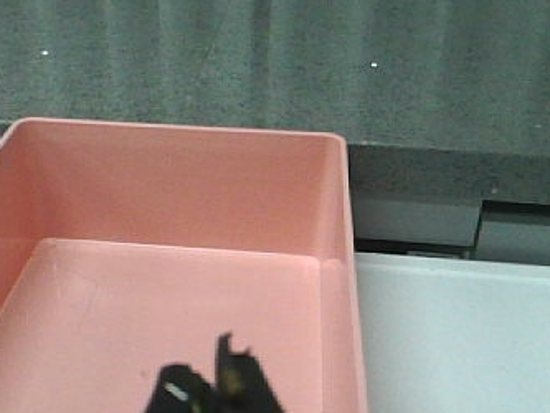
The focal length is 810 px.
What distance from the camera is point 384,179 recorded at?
0.601m

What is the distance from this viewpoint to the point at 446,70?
72.4cm

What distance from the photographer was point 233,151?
0.573 meters

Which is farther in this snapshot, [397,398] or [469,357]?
[469,357]

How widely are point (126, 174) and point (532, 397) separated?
0.305 meters

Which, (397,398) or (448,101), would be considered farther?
(448,101)

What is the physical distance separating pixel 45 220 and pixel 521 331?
1.139 ft

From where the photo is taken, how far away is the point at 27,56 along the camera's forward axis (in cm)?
70.9

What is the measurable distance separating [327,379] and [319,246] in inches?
5.86

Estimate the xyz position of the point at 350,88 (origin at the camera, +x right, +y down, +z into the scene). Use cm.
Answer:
(6.2, -9.8, 68.0)

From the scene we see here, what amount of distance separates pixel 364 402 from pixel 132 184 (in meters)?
0.298

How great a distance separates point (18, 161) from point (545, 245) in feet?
1.285

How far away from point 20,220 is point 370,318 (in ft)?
0.838

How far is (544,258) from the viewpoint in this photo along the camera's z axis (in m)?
0.635

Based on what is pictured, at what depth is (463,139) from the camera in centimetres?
60.1

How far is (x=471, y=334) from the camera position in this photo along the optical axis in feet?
1.819

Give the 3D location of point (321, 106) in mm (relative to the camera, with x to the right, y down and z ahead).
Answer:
(36, -78, 642)

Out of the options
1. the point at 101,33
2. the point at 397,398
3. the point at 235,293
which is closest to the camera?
the point at 397,398

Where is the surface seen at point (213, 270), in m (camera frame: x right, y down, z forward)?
(-0.045, 0.047, 0.595)

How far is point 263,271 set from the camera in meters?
0.597

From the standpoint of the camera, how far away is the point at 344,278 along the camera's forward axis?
1.465ft

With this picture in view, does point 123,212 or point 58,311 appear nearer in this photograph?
point 58,311

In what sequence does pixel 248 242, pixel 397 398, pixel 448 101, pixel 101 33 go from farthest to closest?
pixel 101 33
pixel 448 101
pixel 248 242
pixel 397 398
